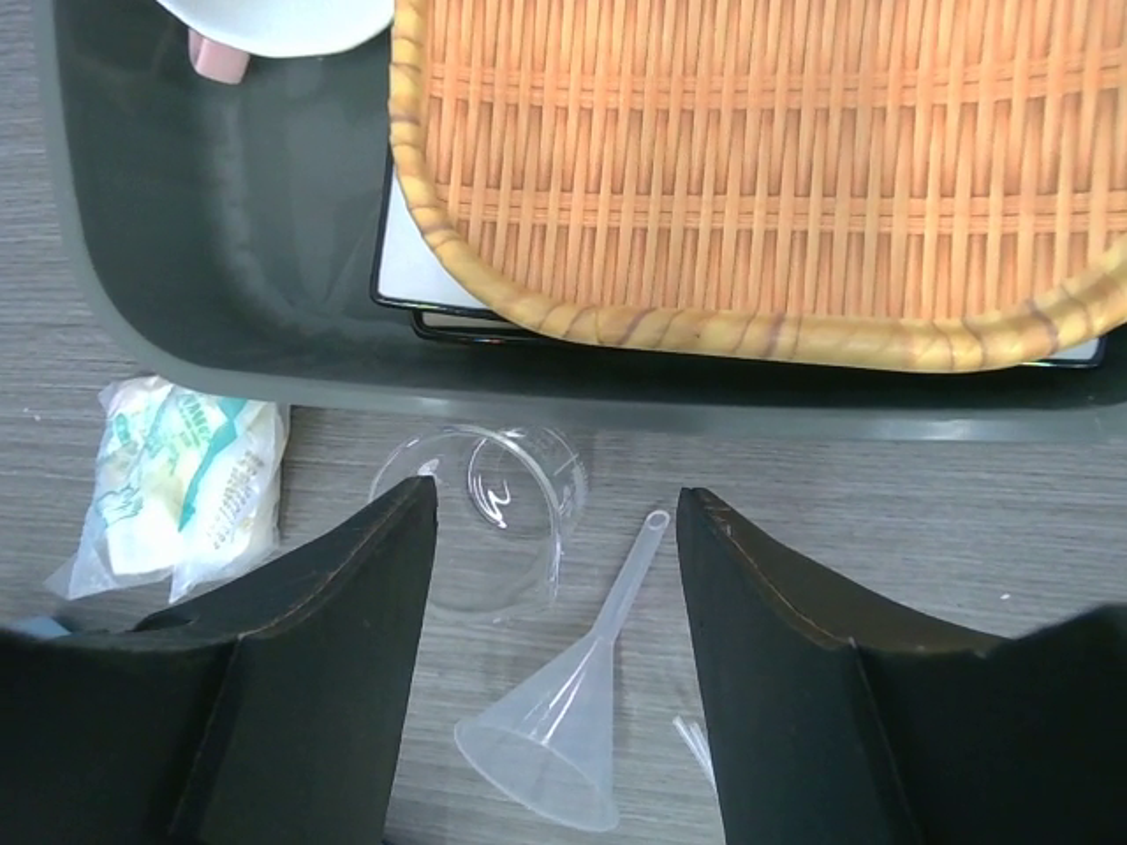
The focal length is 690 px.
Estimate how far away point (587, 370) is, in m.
0.220
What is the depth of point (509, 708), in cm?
26.6
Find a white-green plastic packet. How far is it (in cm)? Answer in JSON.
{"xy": [182, 511], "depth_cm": 26.4}
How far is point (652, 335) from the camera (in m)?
0.168
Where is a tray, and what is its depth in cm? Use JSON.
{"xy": [858, 183], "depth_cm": 16.6}
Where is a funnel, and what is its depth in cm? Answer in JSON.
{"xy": [541, 743], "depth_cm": 26.6}
